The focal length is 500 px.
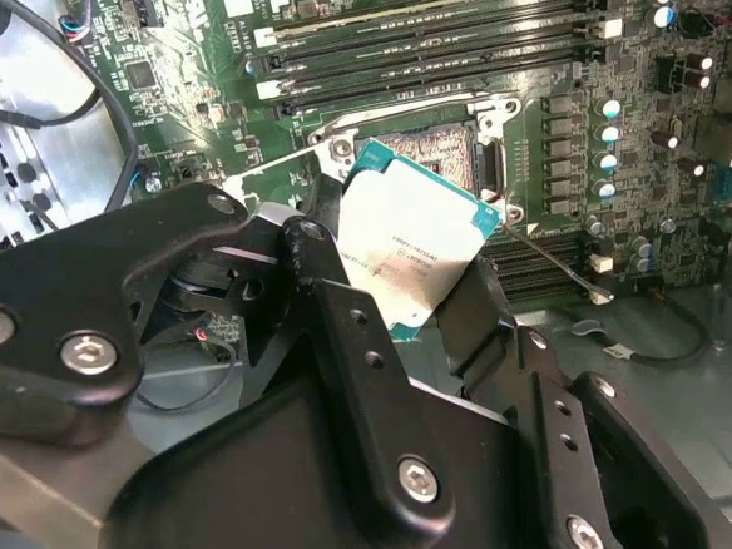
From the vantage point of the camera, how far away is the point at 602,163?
0.796 feet

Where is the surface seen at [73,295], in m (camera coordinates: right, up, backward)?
(-0.040, -0.003, -0.067)

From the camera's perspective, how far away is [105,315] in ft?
0.22

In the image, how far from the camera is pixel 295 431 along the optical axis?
2.70 inches

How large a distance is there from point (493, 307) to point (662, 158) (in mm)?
181

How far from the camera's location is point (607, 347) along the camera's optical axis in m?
0.26

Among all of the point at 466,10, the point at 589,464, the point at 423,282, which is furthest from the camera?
the point at 466,10

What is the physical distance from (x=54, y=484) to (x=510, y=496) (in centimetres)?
6.2

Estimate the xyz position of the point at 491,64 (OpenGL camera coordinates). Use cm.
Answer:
(5.8, 9.8, -22.8)

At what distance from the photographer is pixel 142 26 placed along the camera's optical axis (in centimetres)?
22.0

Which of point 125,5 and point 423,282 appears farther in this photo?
point 125,5

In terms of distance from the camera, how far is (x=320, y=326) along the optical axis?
0.08m

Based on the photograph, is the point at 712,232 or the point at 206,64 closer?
the point at 206,64

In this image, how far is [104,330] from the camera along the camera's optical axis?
0.07 meters

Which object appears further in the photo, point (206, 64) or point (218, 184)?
point (218, 184)

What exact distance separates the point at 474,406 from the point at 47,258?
0.248ft

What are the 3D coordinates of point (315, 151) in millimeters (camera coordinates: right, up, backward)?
(-25, 62, -247)

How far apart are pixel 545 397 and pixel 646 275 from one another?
22.8 cm

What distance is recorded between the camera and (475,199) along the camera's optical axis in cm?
14.1

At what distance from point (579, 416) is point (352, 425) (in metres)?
0.05

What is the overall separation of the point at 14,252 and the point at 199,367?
0.819 ft

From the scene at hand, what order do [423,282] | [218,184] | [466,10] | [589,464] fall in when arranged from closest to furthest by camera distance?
[589,464] → [423,282] → [466,10] → [218,184]

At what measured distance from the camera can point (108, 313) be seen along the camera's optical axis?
0.220ft
